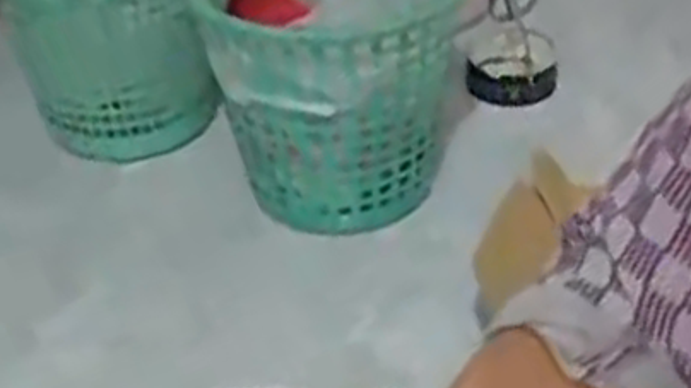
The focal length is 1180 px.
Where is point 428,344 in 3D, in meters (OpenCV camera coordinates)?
(0.074, 0.134, 1.054)

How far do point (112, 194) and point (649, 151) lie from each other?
898 millimetres

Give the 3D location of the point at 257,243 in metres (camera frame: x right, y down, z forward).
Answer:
(-0.079, 0.045, 1.071)

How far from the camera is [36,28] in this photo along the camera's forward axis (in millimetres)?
1049

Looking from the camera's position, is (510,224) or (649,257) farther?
(510,224)

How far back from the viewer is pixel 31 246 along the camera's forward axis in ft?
3.62

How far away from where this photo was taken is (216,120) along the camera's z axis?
1.19 metres

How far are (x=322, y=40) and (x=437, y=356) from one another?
30.1 cm

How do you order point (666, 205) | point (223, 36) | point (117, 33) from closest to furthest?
point (666, 205), point (223, 36), point (117, 33)

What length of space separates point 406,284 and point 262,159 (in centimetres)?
23.0

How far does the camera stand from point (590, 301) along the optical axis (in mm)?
316

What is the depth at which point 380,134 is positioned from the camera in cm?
101.2

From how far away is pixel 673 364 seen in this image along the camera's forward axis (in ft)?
1.00

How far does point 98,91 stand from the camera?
1129 millimetres

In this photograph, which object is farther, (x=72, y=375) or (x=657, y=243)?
(x=72, y=375)

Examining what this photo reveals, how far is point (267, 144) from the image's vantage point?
1.01 meters

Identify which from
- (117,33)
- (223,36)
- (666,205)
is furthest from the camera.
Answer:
(117,33)

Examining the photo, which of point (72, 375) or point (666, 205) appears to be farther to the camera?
point (72, 375)

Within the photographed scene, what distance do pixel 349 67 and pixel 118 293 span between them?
0.30 m

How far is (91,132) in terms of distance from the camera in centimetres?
116.6

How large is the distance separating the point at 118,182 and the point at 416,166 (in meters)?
0.31

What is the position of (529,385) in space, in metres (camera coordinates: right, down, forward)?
(0.047, 0.049, 0.302)

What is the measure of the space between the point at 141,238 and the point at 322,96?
0.24 meters
